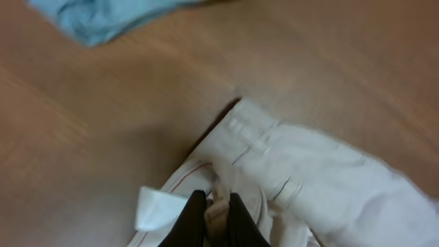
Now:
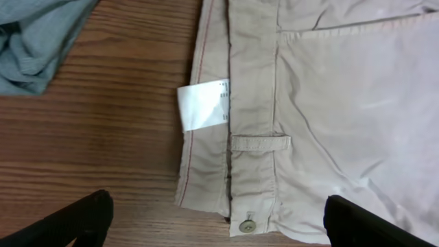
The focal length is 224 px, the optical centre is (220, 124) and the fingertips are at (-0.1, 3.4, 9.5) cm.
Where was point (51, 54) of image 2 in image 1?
[119, 25]
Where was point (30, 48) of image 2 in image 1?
[109, 11]
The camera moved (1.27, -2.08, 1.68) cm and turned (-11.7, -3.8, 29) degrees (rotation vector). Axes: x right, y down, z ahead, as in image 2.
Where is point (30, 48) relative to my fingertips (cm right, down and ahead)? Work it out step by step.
Match in image 1: (109, 11)
Lens distortion: small
Without the rotation = (109, 11) rotated by (11.7, 3.8, -29) degrees = (62, 28)
Disparity in x = 62 - 30 = 32 px
Pixels from centre = 62 - 220 = -158 px
Depth = (focal length * move right - pixels from centre * move ahead) / disparity = (224 * 1.27 - (-158) * 1.68) / 32 = (284.48 - (-265.44)) / 32 = 549.92 / 32 = 17.2 cm
Right of the camera ~ -14.8 cm
Down from the camera ~ -5.9 cm
Offset = (right, down, depth) - fingertips = (-14.8, -5.9, 17.2) - (-0.1, 3.4, 9.5) = (-14.7, -9.3, 7.7) cm
If I closed now, would that point be between the fingertips? no
